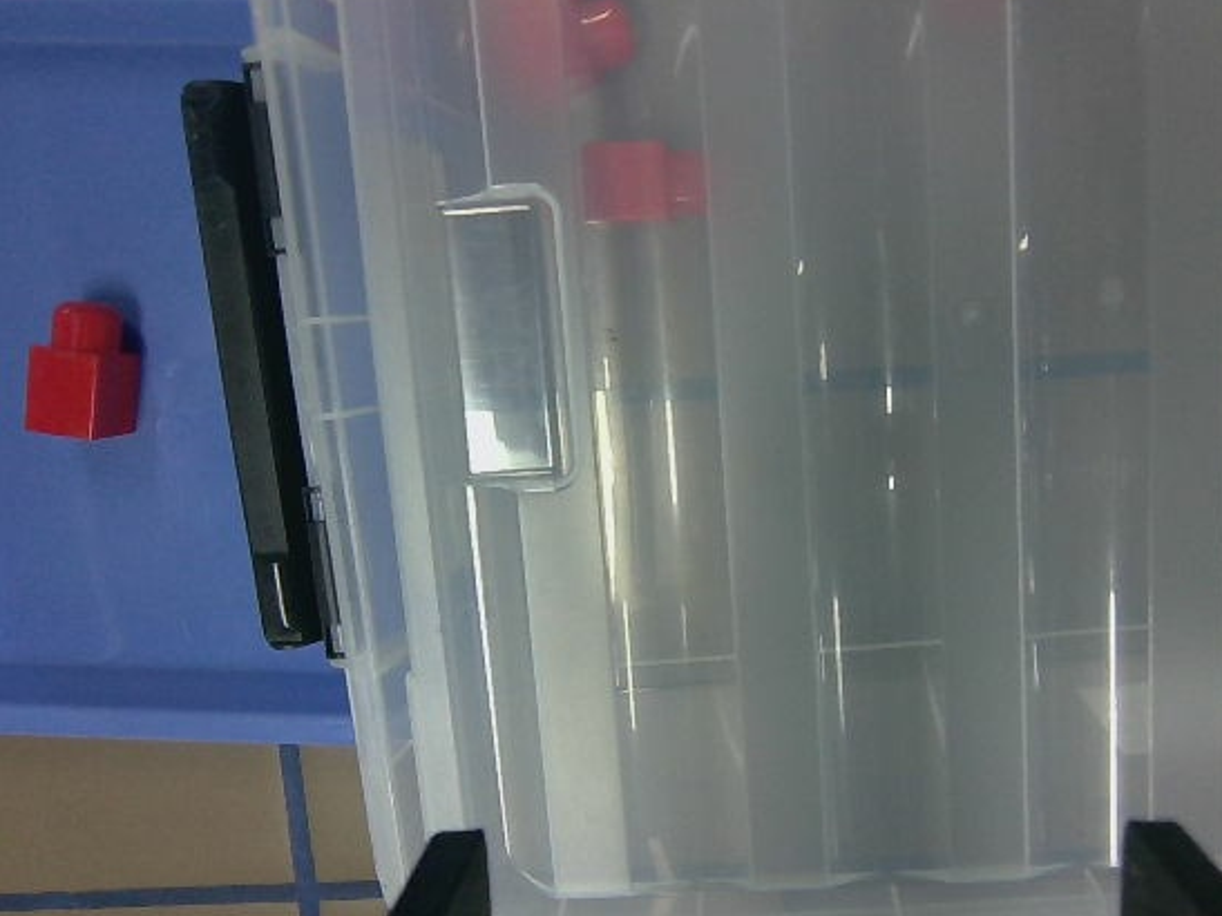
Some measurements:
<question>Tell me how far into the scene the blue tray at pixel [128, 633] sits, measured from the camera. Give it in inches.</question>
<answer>19.2 in.</answer>
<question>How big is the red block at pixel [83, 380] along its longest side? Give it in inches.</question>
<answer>Probably 2.3 in.</answer>
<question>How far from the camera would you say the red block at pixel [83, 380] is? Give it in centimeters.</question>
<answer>Estimated at 44.3 cm.</answer>
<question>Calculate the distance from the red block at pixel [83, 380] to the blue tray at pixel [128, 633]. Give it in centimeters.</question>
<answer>Estimated: 12.4 cm.</answer>
